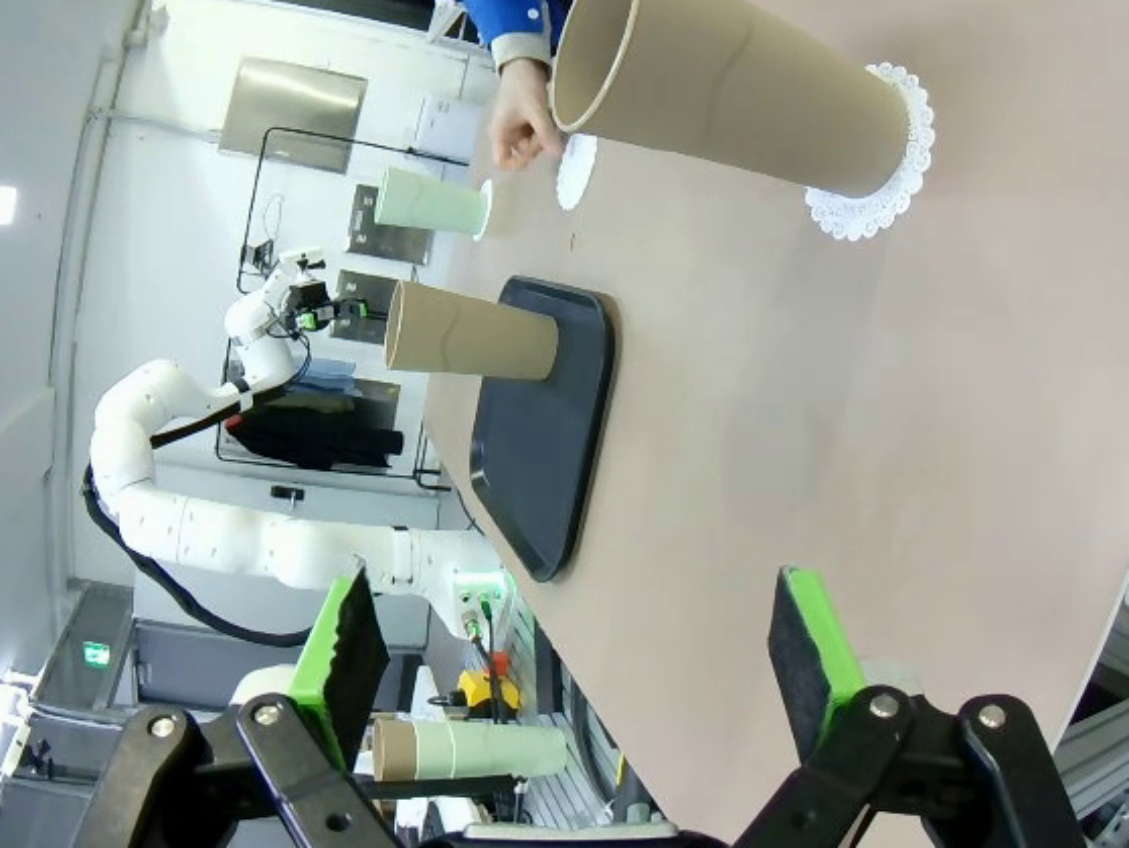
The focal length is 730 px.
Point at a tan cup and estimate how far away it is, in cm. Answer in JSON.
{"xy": [670, 63], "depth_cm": 26.1}
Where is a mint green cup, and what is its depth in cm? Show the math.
Position in the image: (427, 203)
Endpoints: (429, 229), (437, 179)
Span in pixels = √((437 - 429)² + (229 - 179)²) = 51 px
Actual span ≈ 7.5 cm
Depth = focal length · actual span / span in pixels = 730 · 7.5 / 51 = 107.4 cm
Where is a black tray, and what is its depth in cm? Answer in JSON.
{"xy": [537, 436], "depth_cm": 73.0}
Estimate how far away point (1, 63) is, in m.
2.077
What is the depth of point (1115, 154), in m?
0.209
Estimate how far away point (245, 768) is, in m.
0.087
